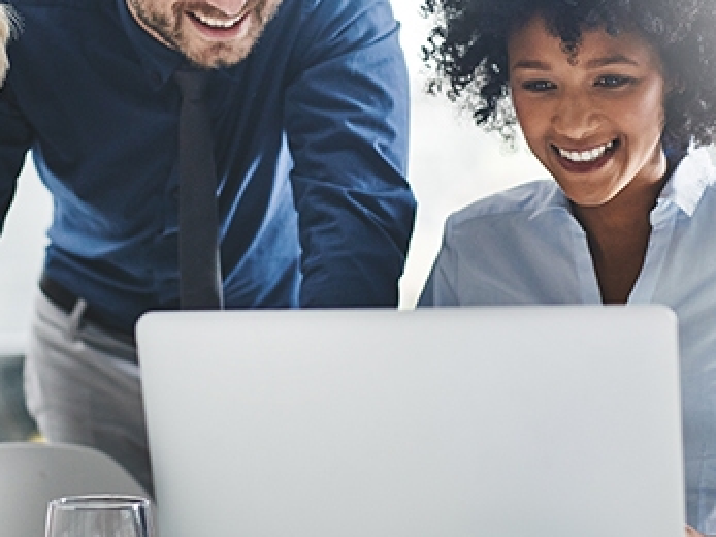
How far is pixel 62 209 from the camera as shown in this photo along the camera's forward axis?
2.28 m

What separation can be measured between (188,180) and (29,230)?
2.93 ft

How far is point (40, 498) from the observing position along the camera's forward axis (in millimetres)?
1891

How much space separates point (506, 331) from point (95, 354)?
4.73 ft

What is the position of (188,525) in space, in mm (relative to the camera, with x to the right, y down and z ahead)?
(-127, 193, 1048)

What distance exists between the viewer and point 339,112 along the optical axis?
2.06 metres

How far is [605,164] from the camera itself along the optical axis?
1.81 meters

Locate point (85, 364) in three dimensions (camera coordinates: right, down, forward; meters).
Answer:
(-0.46, 0.16, 2.32)

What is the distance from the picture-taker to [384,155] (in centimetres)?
207

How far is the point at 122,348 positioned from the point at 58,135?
1.24 feet

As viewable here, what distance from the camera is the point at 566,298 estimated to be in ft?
6.09

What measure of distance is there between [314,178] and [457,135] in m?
1.20

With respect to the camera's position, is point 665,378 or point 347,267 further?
point 347,267

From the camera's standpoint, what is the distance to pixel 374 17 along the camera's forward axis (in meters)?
2.13

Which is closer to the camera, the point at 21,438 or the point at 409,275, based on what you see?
the point at 409,275

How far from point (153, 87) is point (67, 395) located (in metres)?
0.58

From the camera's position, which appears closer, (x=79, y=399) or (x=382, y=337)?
(x=382, y=337)

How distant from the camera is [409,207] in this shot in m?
2.08

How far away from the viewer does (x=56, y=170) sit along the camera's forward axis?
218 centimetres

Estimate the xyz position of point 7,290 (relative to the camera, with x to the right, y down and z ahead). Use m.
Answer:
(-0.76, 0.05, 3.01)

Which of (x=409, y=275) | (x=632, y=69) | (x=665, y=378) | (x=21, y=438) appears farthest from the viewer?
(x=21, y=438)

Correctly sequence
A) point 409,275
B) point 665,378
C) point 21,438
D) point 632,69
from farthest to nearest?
point 21,438
point 409,275
point 632,69
point 665,378

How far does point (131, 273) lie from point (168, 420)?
4.03 feet
